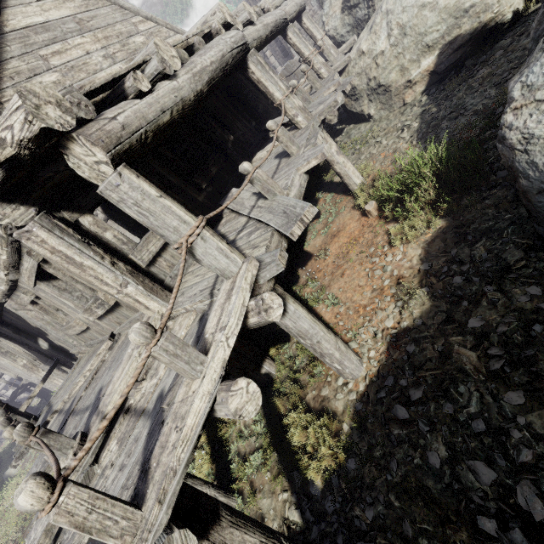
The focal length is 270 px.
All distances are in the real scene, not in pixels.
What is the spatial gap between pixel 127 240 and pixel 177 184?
6.06 feet

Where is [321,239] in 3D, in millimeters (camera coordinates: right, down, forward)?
(1315, -866, 7195)

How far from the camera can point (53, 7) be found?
5.54 metres

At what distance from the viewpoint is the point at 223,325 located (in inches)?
108

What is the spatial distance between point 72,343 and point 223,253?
6.88m

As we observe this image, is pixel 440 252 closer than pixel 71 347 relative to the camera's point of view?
Yes

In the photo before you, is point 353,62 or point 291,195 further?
point 353,62

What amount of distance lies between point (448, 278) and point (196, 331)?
3668 millimetres

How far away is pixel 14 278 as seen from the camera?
541cm

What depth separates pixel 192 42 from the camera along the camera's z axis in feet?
15.3

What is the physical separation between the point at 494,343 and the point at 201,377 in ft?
10.8

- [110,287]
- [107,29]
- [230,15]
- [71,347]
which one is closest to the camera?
[110,287]

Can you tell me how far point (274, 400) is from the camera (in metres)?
5.17

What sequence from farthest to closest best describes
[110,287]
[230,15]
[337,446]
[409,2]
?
[409,2] → [230,15] → [110,287] → [337,446]

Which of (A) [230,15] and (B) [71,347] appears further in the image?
(B) [71,347]

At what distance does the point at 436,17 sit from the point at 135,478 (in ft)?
34.0

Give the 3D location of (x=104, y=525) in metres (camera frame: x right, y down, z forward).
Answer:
(-1.09, 1.66, 1.78)

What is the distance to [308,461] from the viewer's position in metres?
3.90

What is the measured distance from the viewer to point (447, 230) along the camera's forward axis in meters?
4.50

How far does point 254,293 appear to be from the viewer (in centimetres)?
317

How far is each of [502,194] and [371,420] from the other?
3879 mm

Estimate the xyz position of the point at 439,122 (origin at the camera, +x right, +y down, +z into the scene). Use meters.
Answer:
(3.87, -3.44, 6.27)

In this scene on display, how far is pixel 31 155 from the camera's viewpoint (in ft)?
9.23
